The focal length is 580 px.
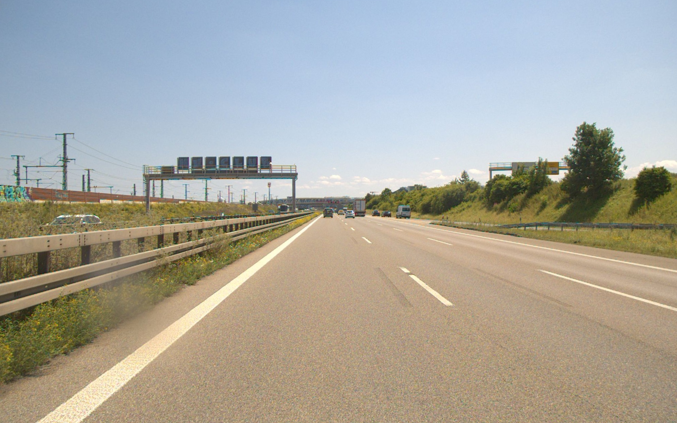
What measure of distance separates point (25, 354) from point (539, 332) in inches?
230

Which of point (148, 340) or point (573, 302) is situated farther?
point (573, 302)

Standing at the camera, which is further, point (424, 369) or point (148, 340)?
point (148, 340)

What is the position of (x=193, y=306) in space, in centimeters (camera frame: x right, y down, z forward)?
(-229, 142, 924)

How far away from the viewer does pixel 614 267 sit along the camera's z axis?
54.9 ft

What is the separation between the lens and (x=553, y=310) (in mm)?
9123

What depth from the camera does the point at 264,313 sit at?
28.3ft

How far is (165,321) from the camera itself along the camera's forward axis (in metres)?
7.92

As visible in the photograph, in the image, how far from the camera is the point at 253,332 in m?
7.31

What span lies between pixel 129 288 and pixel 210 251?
7.57m

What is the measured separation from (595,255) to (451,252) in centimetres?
513

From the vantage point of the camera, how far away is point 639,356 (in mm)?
6240

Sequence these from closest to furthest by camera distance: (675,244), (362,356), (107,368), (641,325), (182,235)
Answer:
(107,368)
(362,356)
(641,325)
(182,235)
(675,244)

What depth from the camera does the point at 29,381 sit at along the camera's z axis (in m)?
5.18

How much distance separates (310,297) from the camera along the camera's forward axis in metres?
10.3

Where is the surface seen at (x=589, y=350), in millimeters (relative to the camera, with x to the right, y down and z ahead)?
(2770, 1468, 6428)

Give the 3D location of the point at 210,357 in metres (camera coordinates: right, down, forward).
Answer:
(-1.32, 1.44, 6.04)

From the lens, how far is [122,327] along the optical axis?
752 cm

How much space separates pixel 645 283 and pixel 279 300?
827 centimetres

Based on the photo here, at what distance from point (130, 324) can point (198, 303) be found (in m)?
1.89

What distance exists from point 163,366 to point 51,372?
0.99 meters

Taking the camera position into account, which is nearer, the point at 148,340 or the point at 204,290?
the point at 148,340

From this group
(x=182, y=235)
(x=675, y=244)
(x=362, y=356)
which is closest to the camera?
(x=362, y=356)
